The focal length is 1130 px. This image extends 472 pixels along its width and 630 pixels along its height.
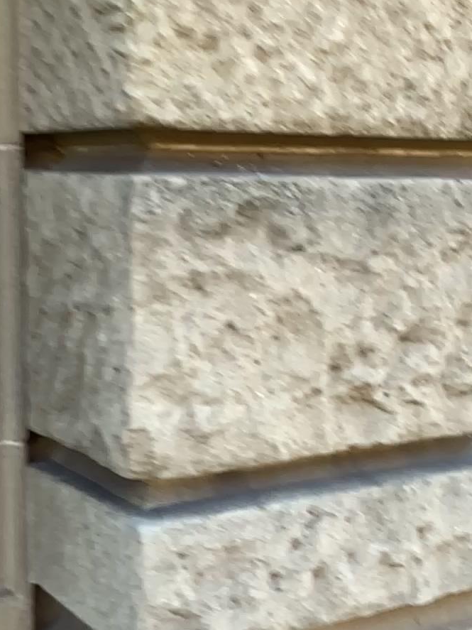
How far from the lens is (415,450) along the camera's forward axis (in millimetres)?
1933

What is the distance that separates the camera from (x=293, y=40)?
1707 mm

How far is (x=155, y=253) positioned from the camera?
159 cm

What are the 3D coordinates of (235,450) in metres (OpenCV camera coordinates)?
(0.00, 0.21, 1.75)

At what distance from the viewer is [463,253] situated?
6.21ft

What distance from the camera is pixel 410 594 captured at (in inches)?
78.8

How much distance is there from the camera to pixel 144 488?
67.4 inches

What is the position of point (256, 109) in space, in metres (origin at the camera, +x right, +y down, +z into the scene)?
(0.03, -0.31, 1.69)

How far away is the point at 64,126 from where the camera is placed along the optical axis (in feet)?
5.57

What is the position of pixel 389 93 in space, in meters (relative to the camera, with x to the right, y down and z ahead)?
(0.25, -0.36, 1.81)

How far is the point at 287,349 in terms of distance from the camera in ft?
5.72

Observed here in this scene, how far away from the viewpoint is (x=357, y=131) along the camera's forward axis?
1856 mm
